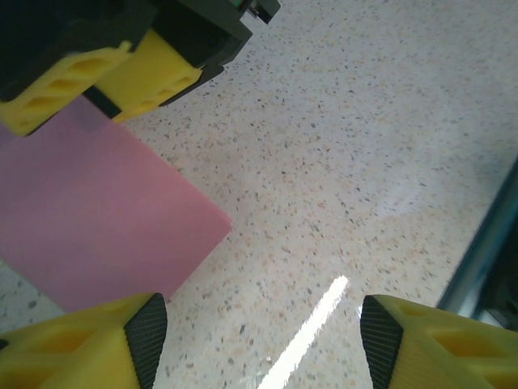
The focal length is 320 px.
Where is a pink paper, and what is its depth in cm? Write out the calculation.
Pixel: (103, 224)
Endpoints: (31, 282), (142, 144)
Apparent size = √((142 − 31)² + (282 − 144)²) = 177 px
Actual size ≈ 9.6 cm
Distance = focal length × actual size ÷ apparent size = 320 × 9.6 ÷ 177 = 17.4 cm
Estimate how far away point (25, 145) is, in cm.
17.8
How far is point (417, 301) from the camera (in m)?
0.22
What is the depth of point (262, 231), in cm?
20.3
